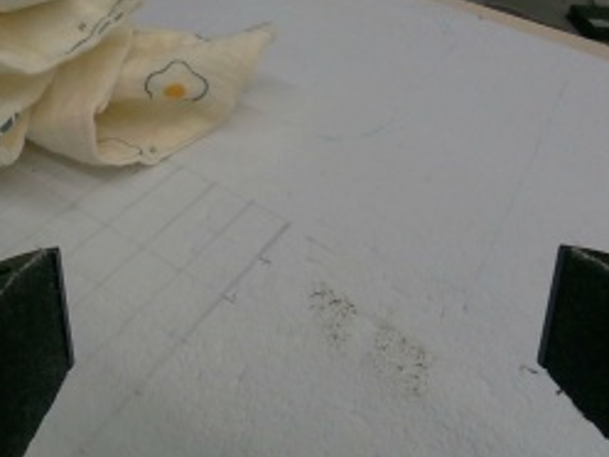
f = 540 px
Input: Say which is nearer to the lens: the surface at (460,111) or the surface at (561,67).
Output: surface at (460,111)
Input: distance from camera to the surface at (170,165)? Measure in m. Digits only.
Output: 0.240
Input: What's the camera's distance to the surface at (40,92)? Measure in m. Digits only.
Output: 0.206
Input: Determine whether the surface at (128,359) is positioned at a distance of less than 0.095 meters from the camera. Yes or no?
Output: No.
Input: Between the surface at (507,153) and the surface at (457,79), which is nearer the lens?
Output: surface at (507,153)
